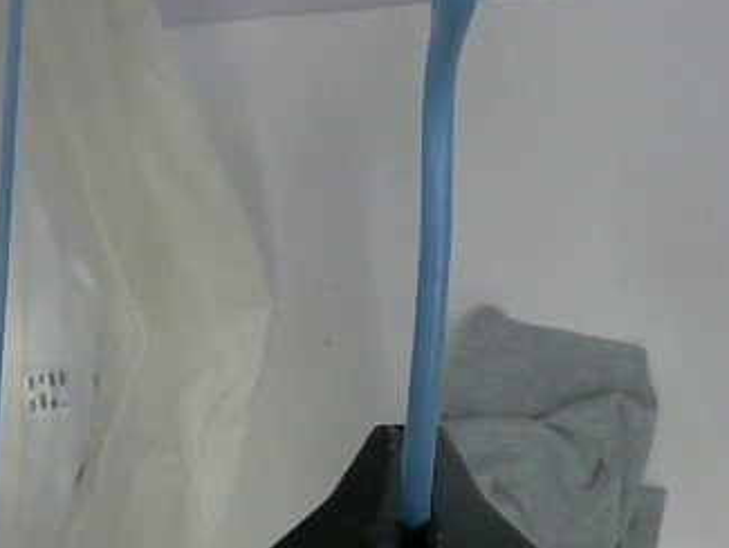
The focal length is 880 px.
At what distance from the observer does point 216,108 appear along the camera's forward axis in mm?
593

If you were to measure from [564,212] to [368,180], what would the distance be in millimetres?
128

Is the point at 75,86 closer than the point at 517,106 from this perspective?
Yes

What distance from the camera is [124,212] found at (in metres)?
0.354

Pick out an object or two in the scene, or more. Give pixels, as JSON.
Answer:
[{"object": "hanger", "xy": [438, 243]}]

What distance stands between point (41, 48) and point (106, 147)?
53 millimetres

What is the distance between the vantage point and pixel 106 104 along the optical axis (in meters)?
0.319

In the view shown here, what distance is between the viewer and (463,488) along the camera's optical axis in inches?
4.40

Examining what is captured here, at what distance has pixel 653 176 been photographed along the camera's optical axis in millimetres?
576

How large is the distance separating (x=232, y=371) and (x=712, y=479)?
0.294 m

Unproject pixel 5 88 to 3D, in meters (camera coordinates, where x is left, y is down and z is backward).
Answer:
(0.107, -0.055, -0.270)

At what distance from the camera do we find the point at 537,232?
1.848 feet

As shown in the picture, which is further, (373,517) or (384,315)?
(384,315)

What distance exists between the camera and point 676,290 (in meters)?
0.550

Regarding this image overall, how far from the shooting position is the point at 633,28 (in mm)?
613

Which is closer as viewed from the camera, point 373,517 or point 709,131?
point 373,517

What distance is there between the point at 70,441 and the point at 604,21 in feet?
1.564

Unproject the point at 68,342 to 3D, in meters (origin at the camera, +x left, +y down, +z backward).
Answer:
(0.101, 0.024, -0.303)
